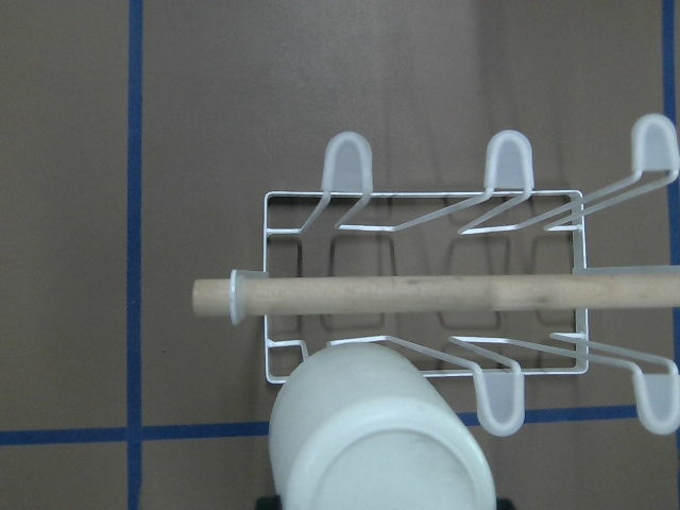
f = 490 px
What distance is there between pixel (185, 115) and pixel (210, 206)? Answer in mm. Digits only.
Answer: 68
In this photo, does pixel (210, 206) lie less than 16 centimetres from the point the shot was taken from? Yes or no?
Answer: No
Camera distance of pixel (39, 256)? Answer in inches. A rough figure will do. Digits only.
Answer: 13
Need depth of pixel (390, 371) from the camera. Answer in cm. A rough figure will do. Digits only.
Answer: 16
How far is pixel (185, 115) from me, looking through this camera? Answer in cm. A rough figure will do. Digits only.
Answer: 35
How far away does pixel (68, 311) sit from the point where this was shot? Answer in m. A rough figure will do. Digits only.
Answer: 0.34
